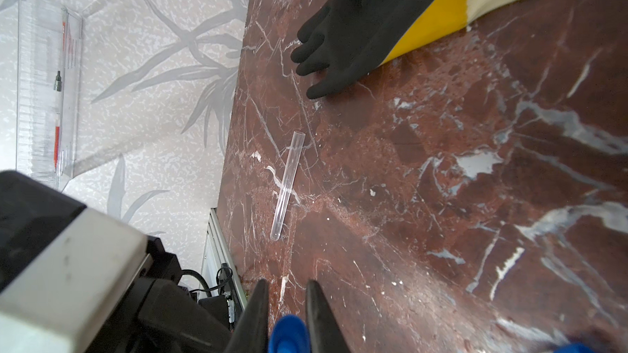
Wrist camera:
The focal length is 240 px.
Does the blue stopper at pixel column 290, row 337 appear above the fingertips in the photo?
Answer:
no
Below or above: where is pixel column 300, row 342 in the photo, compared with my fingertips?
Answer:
below
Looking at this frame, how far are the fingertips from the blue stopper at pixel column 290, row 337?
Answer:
17 mm
